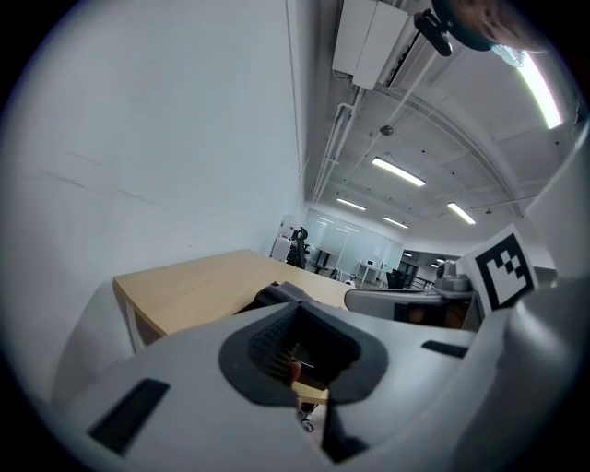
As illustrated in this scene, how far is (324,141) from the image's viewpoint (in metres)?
2.649

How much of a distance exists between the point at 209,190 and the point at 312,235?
4.083 meters

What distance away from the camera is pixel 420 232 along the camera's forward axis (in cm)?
422.0

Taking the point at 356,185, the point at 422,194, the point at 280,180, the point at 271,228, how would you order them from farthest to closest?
the point at 356,185, the point at 422,194, the point at 271,228, the point at 280,180

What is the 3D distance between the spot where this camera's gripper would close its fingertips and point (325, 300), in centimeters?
57.4

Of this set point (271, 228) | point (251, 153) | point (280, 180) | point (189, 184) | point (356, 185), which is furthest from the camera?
point (356, 185)

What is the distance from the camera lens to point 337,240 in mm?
4506

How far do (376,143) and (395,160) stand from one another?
2.104 ft

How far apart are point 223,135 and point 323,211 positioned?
421.6 cm

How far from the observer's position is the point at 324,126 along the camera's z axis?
7.515 ft

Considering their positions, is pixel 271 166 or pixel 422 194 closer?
pixel 271 166

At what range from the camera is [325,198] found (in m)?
4.482

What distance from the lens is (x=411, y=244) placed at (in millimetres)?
4416

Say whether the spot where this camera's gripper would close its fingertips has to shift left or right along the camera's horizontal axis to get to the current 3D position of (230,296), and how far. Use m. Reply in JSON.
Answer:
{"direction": "left", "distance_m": 0.219}

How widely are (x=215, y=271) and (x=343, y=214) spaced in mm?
4490

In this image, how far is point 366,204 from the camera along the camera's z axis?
447.6 cm

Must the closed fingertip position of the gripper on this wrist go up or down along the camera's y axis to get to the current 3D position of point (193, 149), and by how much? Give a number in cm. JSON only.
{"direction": "up", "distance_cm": 35.2}

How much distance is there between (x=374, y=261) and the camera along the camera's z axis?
177.81 inches

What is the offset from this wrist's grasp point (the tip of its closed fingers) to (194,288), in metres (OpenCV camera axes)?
(-0.326, 0.109, 0.252)

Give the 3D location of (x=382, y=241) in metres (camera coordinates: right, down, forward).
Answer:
(3.071, 0.210, 4.506)

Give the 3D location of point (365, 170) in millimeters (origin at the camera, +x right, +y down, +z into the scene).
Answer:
(1910, -1823, 3388)

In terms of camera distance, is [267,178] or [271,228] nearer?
[267,178]

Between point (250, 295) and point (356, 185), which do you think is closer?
point (250, 295)

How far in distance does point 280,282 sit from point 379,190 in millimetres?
4683

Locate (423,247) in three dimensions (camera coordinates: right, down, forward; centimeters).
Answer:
(464.1, 41.6, 401.2)

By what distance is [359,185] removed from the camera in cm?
426.6

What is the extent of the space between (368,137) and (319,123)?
1051mm
